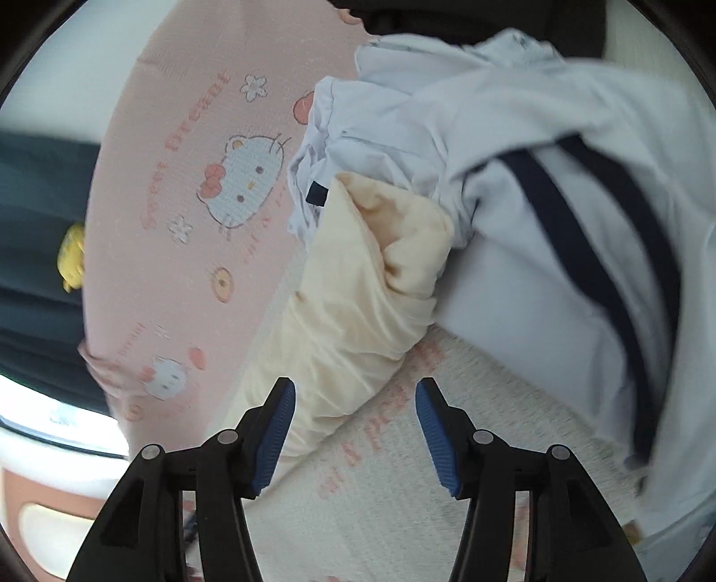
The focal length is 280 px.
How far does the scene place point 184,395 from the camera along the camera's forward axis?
640mm

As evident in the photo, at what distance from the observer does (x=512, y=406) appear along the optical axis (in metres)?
0.106

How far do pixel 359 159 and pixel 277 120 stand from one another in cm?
30.2

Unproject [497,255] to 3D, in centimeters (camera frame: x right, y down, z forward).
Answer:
(5.5, -1.9, 9.7)

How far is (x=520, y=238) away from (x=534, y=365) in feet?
0.154

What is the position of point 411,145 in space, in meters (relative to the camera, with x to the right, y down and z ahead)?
(0.030, -0.086, 0.130)

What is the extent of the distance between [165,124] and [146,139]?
1.90 inches

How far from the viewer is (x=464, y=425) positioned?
77 mm

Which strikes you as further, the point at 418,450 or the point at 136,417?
the point at 136,417

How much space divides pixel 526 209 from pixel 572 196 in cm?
1.7

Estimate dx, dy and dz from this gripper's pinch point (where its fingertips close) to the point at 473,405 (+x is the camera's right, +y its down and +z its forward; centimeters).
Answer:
(5.7, 1.4, -0.7)

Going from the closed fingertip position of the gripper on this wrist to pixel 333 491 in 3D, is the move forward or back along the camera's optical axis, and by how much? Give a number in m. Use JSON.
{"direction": "forward", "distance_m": 0.063}

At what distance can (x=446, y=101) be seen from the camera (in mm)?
101

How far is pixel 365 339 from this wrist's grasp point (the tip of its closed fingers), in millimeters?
20

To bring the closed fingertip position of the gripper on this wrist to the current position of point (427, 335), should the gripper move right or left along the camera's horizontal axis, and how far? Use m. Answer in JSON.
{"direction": "right", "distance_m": 0.039}

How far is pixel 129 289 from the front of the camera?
47.2 centimetres

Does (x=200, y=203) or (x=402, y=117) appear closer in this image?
(x=402, y=117)

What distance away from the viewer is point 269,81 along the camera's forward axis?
0.315m

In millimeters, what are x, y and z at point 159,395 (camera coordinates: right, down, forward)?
(-549, 253, 597)

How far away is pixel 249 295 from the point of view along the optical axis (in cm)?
41.1

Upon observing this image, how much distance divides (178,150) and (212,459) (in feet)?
1.674

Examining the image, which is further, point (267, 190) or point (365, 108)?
point (267, 190)

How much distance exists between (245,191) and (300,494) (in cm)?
42.8

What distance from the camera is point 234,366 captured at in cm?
43.3

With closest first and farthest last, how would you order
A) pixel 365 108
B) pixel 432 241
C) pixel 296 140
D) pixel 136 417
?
pixel 432 241, pixel 365 108, pixel 296 140, pixel 136 417

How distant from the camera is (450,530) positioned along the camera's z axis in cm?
10.9

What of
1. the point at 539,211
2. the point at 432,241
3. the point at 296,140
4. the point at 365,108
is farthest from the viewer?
the point at 296,140
